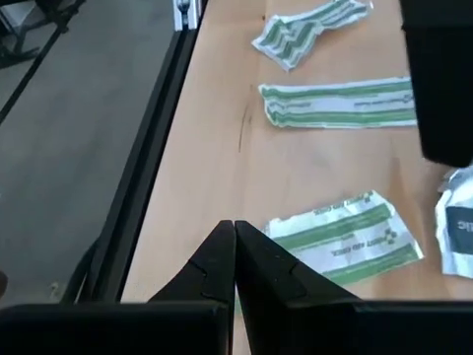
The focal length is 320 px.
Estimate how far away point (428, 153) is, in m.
0.09
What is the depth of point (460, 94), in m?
0.08
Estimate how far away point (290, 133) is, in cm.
17.6
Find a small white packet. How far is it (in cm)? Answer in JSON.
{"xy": [351, 240], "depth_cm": 13.3}
